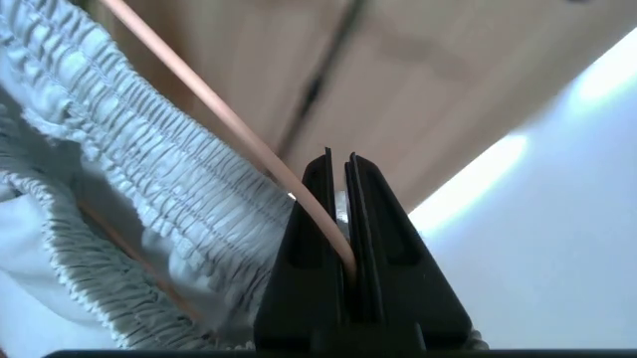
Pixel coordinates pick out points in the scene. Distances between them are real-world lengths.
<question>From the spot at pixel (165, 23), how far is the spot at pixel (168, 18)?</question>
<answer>~0.7 inches.</answer>
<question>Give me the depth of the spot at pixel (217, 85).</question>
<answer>~36.9 inches.</answer>
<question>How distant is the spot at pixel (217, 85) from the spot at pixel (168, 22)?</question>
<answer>~8.3 inches.</answer>
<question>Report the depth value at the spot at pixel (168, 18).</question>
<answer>~29.6 inches.</answer>
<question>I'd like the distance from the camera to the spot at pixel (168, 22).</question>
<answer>~30.0 inches.</answer>
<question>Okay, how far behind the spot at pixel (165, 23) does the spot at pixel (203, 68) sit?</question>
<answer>~4.8 inches.</answer>
